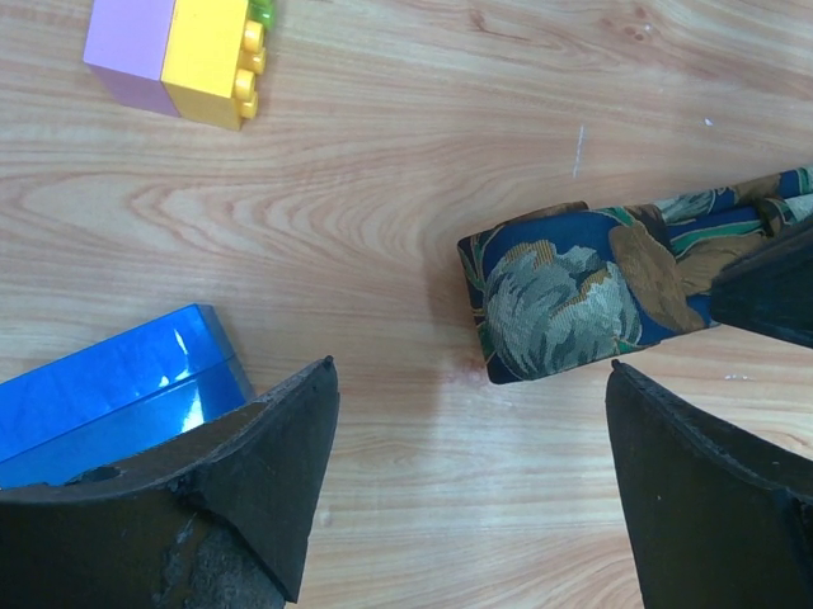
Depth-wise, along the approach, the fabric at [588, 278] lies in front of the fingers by 4 centimetres.
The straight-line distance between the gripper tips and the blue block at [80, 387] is 11 centimetres.
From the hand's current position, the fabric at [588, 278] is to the right.
